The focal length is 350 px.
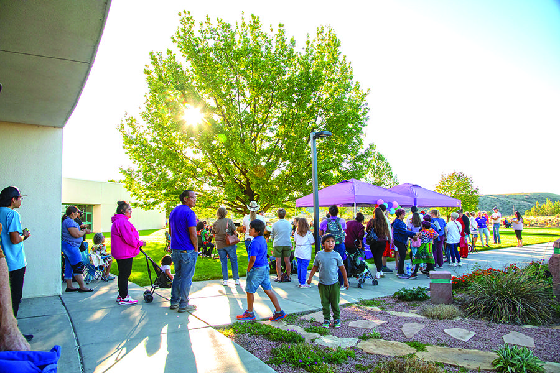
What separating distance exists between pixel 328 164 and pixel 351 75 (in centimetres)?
701

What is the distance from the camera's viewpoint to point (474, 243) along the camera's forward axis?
53.7ft

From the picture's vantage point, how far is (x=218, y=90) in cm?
1808

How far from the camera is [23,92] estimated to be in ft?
17.6

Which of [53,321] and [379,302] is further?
[379,302]

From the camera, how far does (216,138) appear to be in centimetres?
1802

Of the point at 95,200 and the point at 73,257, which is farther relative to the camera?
the point at 95,200

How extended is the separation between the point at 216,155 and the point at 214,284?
11.0 metres

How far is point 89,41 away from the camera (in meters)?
4.04

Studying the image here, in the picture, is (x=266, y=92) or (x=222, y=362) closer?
(x=222, y=362)

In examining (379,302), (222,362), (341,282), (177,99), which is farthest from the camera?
(177,99)

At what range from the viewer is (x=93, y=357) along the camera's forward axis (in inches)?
152

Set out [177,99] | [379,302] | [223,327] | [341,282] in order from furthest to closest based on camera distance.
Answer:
[177,99], [341,282], [379,302], [223,327]

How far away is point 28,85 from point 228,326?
456cm

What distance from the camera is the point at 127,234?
6.18 m

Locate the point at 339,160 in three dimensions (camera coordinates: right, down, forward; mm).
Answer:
(3439, -1530, 20047)

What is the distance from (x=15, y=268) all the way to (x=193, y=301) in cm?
294

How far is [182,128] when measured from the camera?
1783 cm

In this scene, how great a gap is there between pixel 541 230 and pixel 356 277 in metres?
34.3

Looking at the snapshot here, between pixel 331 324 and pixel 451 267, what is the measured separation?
762cm

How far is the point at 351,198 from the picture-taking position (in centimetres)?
1227

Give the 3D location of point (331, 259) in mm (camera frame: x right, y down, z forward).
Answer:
(780, 1111, 5266)

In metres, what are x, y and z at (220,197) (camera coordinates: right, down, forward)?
(-3.47, 0.64, 20.20)
